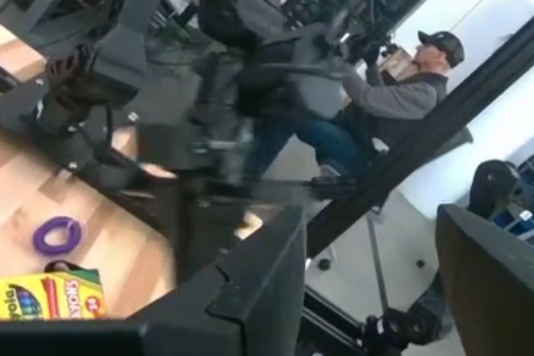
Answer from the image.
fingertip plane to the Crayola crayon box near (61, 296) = 26.7 cm
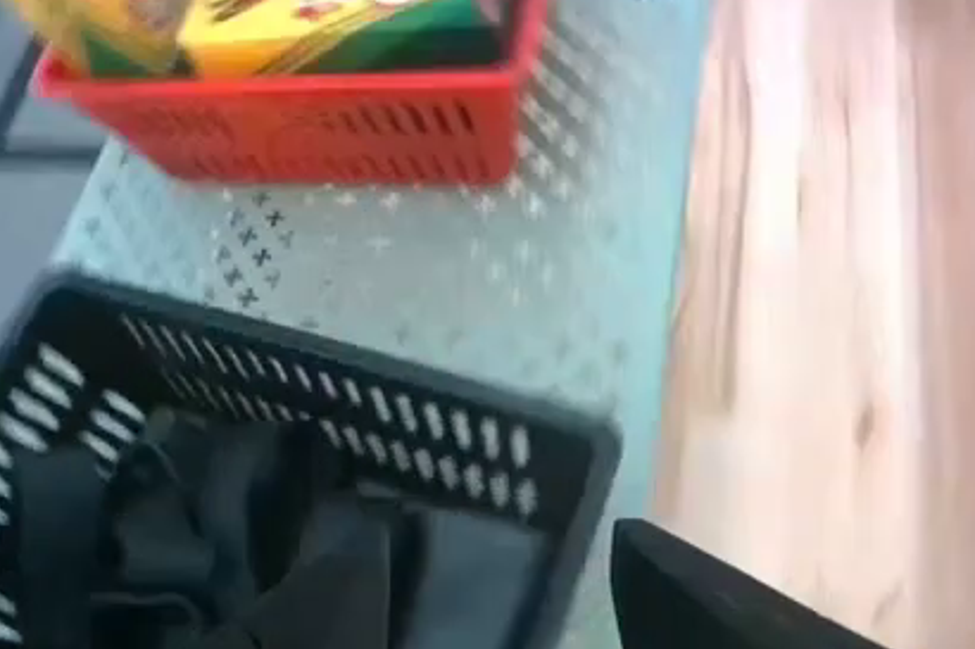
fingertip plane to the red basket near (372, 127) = 13.8 cm
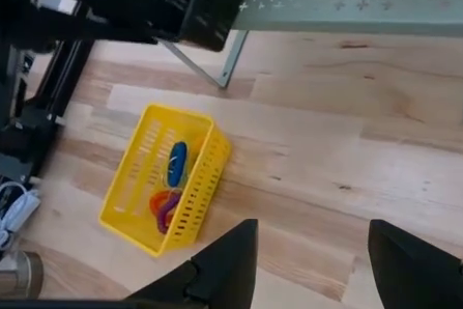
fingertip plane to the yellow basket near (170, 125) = 32.1 cm
